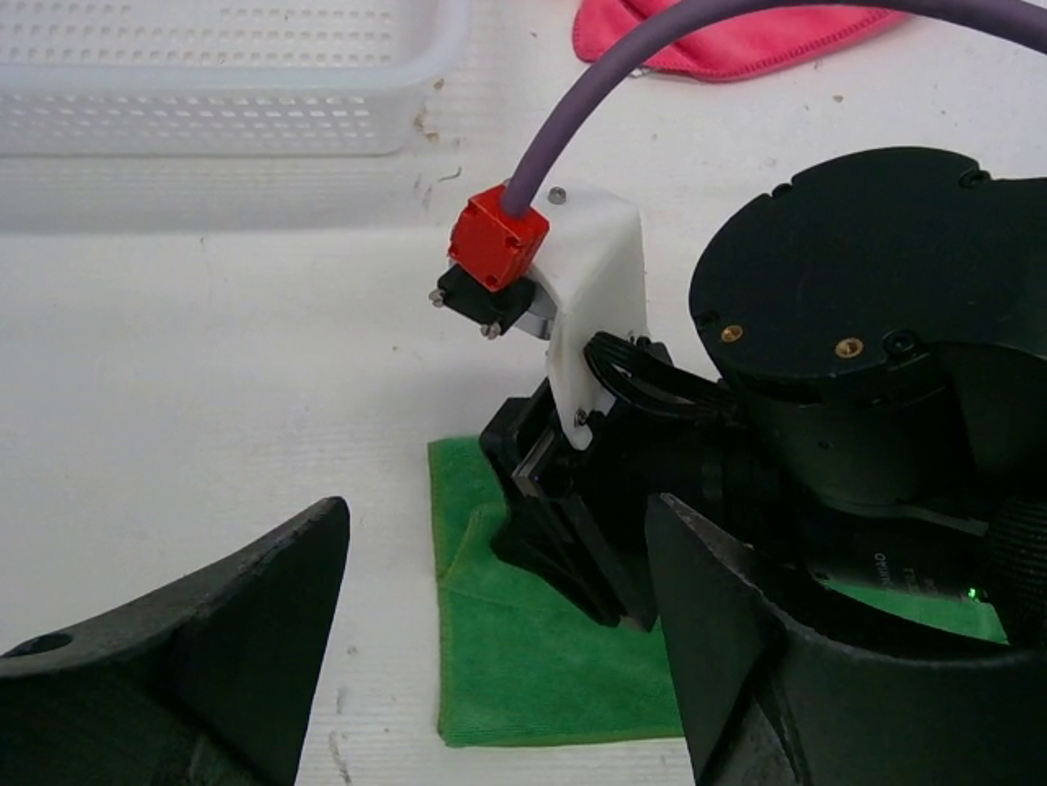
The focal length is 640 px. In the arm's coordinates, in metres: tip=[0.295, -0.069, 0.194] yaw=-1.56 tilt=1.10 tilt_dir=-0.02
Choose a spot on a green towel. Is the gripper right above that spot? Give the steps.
Green towel: at (532, 675)
Going straight down, the gripper lands at: (491, 536)
Offset right in the picture ≈ 0.021 m
Offset up in the picture ≈ -0.065 m
Picture right, in the arm's axes = (cos(yaw), sin(yaw)) = (cos(-1.56), sin(-1.56)) = (0.011, -1.000)
Picture up, in the arm's axes = (-sin(yaw), cos(yaw)) = (1.000, 0.011)
Move = offset right × picture right + offset up × picture up = 0.021 × (0.011, -1.000) + (-0.065) × (1.000, 0.011) = (-0.065, -0.022) m
New position = tip + move = (0.295, -0.069) + (-0.065, -0.022) = (0.230, -0.091) m
Length of the move = √((-0.065)² + (-0.022)²) = 0.069 m
Lined up (within 0.02 m)? 0.069 ≥ 0.02, so no
